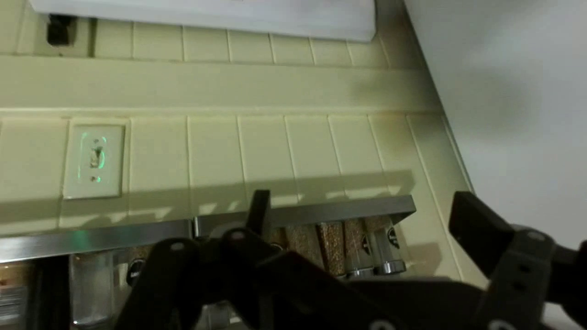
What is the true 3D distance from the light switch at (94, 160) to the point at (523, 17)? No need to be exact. 0.67 m
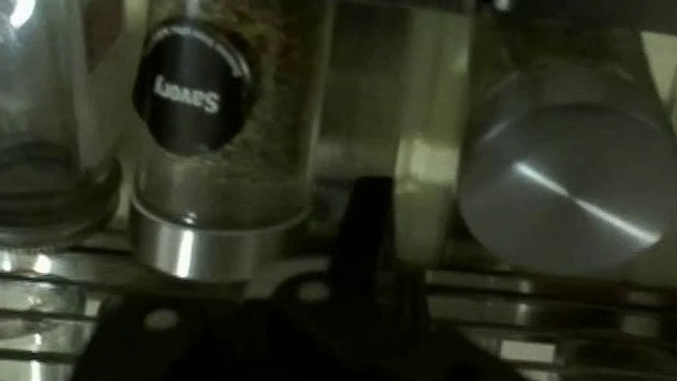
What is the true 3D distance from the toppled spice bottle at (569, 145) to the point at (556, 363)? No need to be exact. 0.12 m
